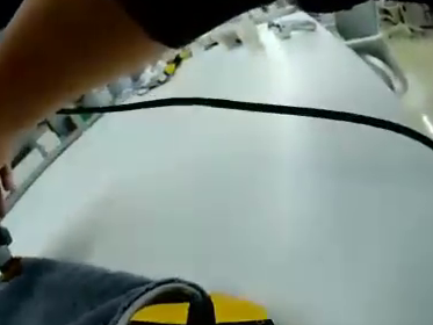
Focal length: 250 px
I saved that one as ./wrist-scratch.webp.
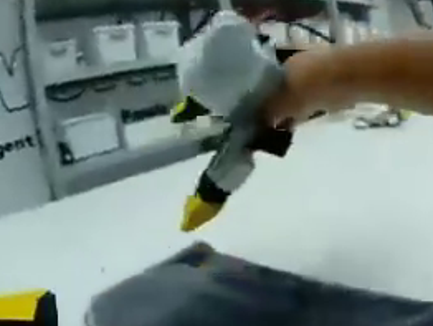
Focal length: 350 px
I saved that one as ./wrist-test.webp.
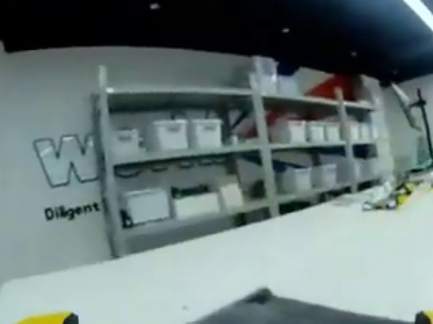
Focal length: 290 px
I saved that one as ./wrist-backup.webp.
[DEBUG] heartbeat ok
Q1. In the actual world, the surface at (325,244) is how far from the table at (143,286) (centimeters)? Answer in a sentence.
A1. The segment joining the surface at (325,244) and the table at (143,286) has a length of 51.4 centimeters.

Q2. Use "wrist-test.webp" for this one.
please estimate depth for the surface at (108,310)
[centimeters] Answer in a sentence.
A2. From the look of it, the surface at (108,310) is 32.7 centimeters from the camera.

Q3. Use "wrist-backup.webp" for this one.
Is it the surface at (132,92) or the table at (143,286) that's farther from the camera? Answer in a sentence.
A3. Depth comparison of the surface at (132,92) and the table at (143,286): the farther is the surface at (132,92).

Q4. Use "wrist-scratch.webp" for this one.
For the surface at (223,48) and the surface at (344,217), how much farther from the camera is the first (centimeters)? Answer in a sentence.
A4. Along the optical axis, the surface at (223,48) is offset behind the surface at (344,217) by 96.3 centimeters.

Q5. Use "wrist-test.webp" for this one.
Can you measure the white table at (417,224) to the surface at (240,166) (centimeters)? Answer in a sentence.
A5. The actual distance between the white table at (417,224) and the surface at (240,166) is close to 27.2 centimeters.

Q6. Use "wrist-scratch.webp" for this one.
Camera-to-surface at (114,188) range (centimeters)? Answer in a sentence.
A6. The camera is separated from the surface at (114,188) by 32.2 centimeters.

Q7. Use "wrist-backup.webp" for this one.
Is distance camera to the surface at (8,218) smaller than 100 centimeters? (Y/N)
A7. N

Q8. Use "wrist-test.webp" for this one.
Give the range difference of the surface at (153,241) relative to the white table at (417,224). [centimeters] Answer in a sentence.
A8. The range offset of the surface at (153,241) beyond the white table at (417,224) is 16.2 centimeters.

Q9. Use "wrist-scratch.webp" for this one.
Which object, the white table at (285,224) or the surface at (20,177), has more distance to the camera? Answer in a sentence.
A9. Measured from the camera, the farther of the white table at (285,224) and the surface at (20,177) is the surface at (20,177).

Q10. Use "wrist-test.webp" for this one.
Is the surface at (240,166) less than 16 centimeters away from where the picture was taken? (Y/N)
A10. N

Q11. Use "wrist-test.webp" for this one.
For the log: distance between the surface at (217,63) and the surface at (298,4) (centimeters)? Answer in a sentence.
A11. Measured in 3D, the distance from the surface at (217,63) to the surface at (298,4) is 354.9 centimeters.

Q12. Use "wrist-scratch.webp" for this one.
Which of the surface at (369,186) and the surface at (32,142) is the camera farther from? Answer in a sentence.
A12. Between the surface at (32,142) and the surface at (369,186), the one that lies farther from the camera is the surface at (32,142).

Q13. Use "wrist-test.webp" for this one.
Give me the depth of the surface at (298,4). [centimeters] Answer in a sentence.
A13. From where the picture was taken, the surface at (298,4) is about 331.8 centimeters away.

